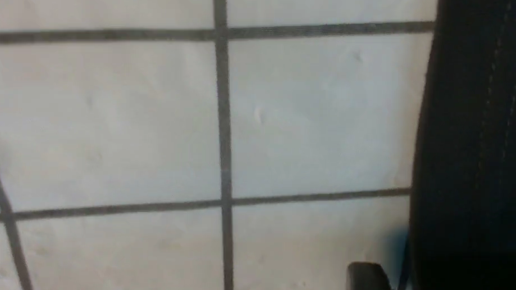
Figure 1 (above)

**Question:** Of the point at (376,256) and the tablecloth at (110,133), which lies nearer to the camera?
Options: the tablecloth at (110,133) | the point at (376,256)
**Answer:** the tablecloth at (110,133)

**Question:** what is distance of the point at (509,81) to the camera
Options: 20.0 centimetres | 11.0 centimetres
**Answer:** 11.0 centimetres

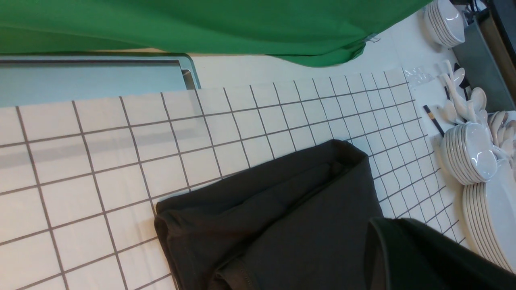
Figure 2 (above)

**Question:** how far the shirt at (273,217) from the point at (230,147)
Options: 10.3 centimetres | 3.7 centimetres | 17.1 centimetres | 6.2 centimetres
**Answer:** 10.3 centimetres

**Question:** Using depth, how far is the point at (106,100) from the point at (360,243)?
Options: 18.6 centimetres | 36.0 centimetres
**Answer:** 36.0 centimetres

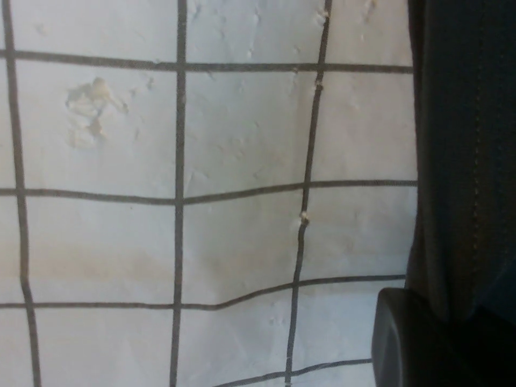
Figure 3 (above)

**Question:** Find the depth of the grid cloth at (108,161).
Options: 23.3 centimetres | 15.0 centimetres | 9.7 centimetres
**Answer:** 15.0 centimetres

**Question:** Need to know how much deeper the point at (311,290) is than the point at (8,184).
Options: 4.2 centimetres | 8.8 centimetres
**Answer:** 4.2 centimetres

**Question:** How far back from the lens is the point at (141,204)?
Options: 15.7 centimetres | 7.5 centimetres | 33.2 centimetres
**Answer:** 15.7 centimetres

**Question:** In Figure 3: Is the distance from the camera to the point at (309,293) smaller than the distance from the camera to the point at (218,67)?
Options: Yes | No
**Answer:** No

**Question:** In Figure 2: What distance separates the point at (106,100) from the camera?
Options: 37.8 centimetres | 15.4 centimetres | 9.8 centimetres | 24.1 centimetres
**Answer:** 37.8 centimetres

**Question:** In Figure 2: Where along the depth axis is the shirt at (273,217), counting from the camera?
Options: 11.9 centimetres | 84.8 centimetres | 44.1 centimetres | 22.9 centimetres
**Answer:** 44.1 centimetres

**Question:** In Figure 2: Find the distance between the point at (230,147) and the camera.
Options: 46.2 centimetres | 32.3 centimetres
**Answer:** 46.2 centimetres

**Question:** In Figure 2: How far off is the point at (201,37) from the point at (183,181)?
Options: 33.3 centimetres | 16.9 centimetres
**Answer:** 16.9 centimetres

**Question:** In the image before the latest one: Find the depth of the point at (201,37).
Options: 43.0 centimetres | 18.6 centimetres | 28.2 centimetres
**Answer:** 43.0 centimetres

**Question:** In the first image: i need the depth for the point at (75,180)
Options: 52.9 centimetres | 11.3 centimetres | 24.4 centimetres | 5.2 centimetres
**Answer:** 11.3 centimetres

